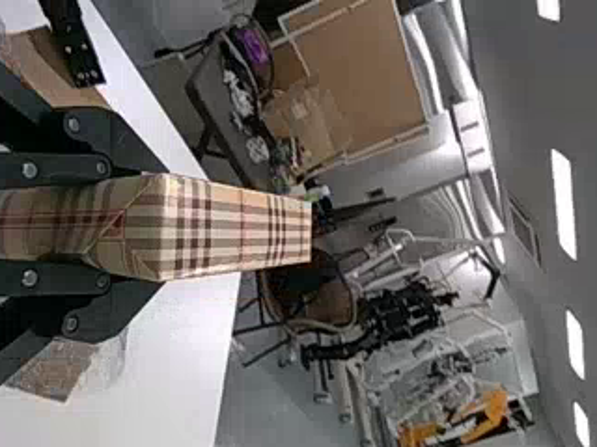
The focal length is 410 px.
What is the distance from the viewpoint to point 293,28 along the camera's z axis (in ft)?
10.731

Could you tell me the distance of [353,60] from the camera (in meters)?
3.392

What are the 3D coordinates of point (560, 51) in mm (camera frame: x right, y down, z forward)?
(1938, -1280, 2815)

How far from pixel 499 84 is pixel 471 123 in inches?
19.49

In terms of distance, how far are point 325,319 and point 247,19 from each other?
96.29 inches

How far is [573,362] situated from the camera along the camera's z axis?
17.679 feet

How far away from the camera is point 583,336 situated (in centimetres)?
468.4

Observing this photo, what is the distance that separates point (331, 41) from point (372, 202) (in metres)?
2.246

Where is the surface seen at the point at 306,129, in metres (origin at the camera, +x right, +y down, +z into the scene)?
(0.043, -0.447, 1.925)

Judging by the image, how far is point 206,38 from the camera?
3.291 metres

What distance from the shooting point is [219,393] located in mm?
626

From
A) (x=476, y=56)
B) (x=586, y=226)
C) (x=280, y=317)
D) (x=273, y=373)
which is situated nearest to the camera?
(x=280, y=317)

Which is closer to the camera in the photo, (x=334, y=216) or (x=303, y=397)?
(x=303, y=397)

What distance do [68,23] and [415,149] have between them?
467.1cm

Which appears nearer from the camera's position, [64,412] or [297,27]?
[64,412]

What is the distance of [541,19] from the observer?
288.9 cm

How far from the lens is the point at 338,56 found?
3.377 metres

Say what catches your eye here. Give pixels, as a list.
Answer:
- plaid box (230,226)
